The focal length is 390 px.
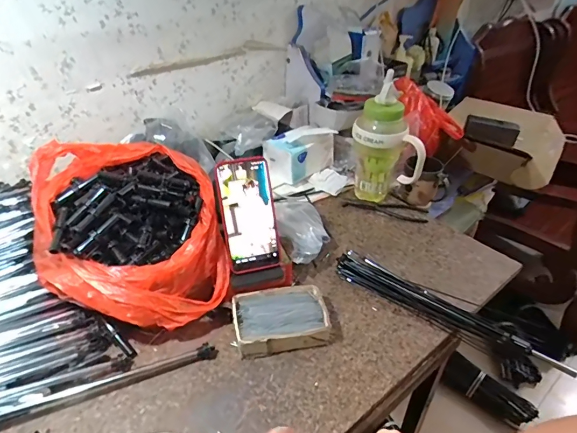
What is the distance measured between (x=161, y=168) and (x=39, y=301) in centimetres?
25.5

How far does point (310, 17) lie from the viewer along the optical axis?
1.004 metres

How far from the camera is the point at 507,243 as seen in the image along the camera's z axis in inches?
58.76

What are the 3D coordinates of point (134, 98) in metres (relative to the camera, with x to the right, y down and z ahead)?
(-0.313, -0.239, 0.787)

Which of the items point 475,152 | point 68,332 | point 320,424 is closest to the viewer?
point 320,424

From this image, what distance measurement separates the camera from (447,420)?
4.125 feet

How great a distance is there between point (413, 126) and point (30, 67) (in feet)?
2.613

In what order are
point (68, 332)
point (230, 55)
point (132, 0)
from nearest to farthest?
point (68, 332) < point (132, 0) < point (230, 55)

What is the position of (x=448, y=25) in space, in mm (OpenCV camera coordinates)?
(539, -643, 1302)

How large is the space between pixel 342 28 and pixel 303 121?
27.6 cm

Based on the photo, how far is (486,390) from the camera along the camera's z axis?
1.221m

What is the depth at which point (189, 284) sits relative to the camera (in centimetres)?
53.9

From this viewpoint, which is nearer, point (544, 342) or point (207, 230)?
point (207, 230)

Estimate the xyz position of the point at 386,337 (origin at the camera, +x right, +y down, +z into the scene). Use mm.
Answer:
(141, 175, 556)

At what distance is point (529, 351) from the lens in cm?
52.6

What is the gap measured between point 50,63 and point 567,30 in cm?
154.8

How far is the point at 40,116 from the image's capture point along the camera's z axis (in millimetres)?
688

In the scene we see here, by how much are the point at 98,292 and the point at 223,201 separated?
201 mm

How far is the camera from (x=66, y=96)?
0.699 m

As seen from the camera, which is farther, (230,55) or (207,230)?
(230,55)

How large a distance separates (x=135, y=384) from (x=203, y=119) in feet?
1.980

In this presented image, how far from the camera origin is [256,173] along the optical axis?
569 mm

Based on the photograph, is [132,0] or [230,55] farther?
[230,55]
